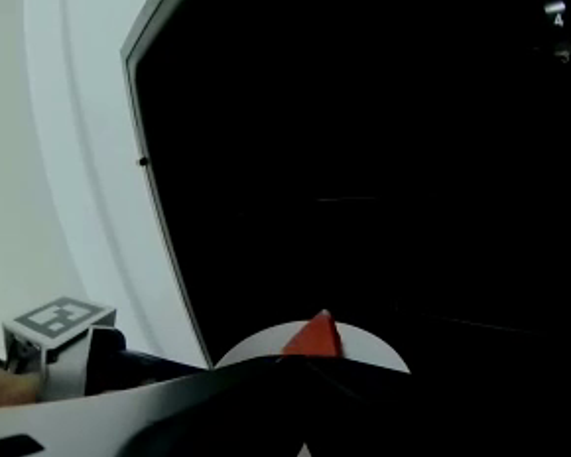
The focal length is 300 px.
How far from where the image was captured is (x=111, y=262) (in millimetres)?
624

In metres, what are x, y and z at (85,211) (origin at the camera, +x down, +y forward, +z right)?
(-0.033, 0.592, -0.440)

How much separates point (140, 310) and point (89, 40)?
625 mm

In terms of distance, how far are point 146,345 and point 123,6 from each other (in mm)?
793

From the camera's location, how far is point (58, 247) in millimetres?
598

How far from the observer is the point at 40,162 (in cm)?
54.7

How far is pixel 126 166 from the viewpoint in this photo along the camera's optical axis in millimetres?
604

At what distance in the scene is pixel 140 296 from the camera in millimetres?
654

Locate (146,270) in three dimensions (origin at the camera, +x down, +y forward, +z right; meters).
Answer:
(0.098, 0.651, -0.318)

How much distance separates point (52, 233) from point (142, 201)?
231mm

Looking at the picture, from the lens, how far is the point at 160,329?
67.8 centimetres

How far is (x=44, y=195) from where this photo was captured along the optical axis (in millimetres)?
567

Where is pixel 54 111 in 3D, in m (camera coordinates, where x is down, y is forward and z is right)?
(-0.247, 0.534, -0.508)

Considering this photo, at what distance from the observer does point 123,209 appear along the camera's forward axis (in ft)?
2.022

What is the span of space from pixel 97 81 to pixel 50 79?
0.112 m

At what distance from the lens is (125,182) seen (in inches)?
23.95
